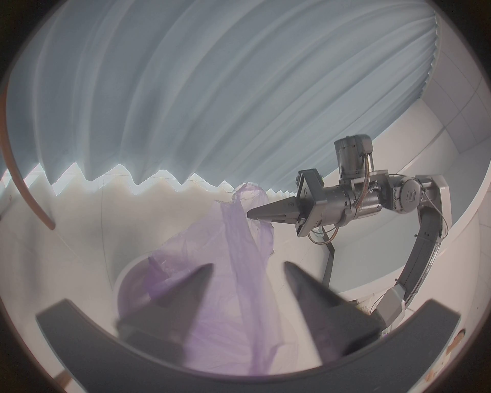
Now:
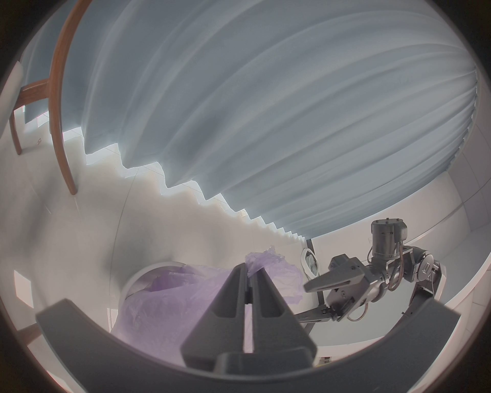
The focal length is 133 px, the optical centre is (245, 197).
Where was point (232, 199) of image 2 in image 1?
[208, 175]
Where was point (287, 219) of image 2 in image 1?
[272, 178]
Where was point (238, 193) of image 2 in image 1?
[211, 166]
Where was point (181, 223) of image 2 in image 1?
[164, 215]
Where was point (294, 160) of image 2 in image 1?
[256, 112]
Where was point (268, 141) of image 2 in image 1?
[219, 99]
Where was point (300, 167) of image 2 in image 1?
[265, 117]
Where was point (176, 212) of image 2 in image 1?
[155, 206]
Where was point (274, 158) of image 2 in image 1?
[231, 113]
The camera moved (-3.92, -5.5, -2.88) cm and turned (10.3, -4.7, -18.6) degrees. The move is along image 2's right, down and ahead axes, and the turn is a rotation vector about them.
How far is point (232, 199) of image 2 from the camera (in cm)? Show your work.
Match in image 1: (208, 175)
Lens distortion: small
Without the rotation = (208, 175) rotated by (-10.3, 4.7, 18.6) degrees = (225, 190)
Shift in y = 190 - 199 = -9 px, too small to triangulate
Depth ~ 76.0 cm
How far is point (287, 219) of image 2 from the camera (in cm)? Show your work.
Match in image 1: (272, 178)
Lens distortion: small
Without the rotation = (272, 178) rotated by (-10.3, 4.7, 18.6) degrees = (284, 213)
Shift in y = 213 - 219 = -6 px, too small to triangulate
Depth ~ 104.7 cm
